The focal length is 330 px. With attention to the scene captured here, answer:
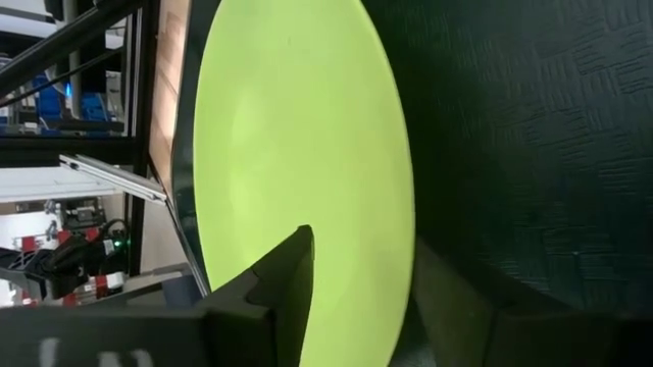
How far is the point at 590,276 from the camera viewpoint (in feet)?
0.327

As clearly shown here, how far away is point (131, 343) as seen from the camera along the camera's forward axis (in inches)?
1.33

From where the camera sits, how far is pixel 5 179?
110.53 inches

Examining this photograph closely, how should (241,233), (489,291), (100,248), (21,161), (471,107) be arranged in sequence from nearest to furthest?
(489,291) → (471,107) → (241,233) → (21,161) → (100,248)

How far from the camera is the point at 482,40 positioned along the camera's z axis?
0.119 meters

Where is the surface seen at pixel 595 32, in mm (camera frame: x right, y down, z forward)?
(77, -44, 94)

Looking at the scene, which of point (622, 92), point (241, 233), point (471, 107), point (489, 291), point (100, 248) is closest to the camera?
point (489, 291)

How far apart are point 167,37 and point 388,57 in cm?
34.9

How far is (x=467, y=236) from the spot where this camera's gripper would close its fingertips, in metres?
0.048

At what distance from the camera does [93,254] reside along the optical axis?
60.2 cm

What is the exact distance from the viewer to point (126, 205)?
58.6cm

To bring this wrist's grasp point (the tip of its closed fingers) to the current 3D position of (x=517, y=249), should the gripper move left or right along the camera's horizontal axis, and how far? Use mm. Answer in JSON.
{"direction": "right", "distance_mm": 56}

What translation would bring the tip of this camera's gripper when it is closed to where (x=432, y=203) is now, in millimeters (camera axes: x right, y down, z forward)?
(33, -11, 31)

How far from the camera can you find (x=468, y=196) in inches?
5.00

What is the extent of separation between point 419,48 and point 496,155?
2.19 inches

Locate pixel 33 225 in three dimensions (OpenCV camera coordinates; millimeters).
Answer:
(-2891, 399, 3170)

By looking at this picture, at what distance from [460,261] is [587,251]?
53 millimetres

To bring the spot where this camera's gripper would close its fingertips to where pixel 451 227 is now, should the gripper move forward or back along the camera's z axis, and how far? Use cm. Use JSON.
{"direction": "forward", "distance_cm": 2.5}

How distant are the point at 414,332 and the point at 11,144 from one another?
534 mm

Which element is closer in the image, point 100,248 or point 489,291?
point 489,291

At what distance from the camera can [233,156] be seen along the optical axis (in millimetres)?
256

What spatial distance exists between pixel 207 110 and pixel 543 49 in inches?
8.62

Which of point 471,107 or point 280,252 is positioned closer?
point 280,252

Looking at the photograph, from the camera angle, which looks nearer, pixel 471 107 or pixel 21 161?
pixel 471 107

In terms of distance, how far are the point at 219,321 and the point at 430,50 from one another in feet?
0.432

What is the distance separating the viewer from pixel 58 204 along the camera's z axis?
3311 millimetres

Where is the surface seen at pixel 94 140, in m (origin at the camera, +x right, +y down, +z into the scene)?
(-0.344, -0.065, 0.476)
